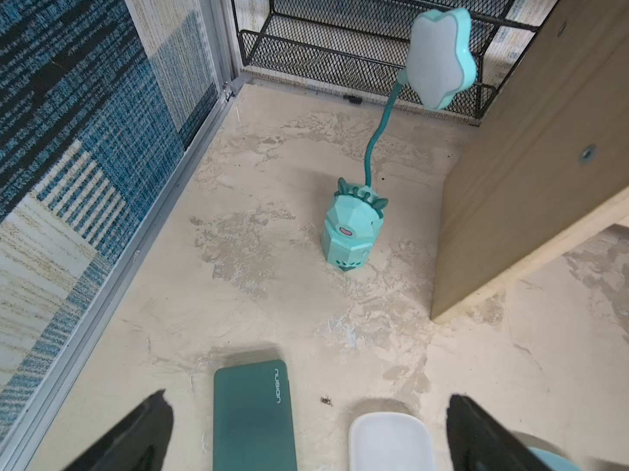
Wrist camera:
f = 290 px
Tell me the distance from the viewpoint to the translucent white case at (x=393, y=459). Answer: 26.6 centimetres
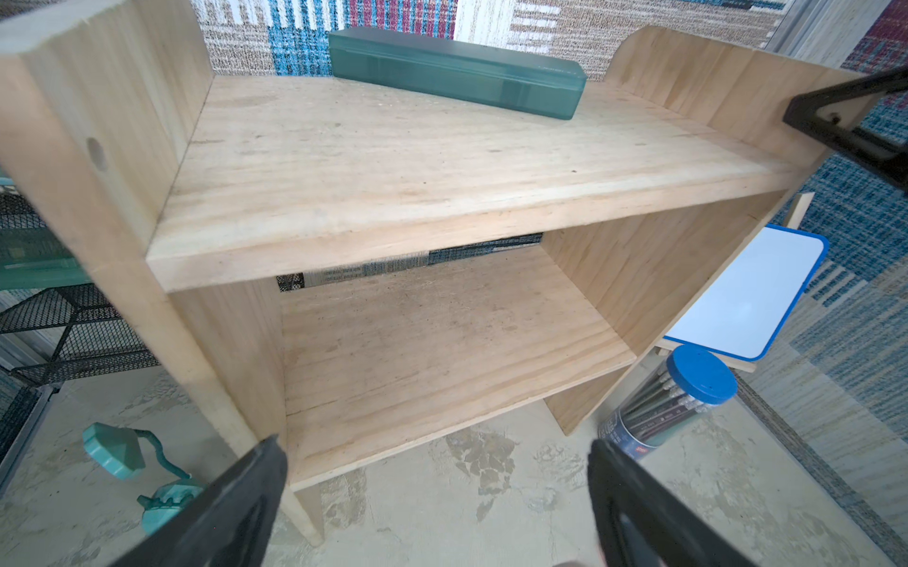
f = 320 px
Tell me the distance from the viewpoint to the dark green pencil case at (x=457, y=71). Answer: 21.8 centimetres
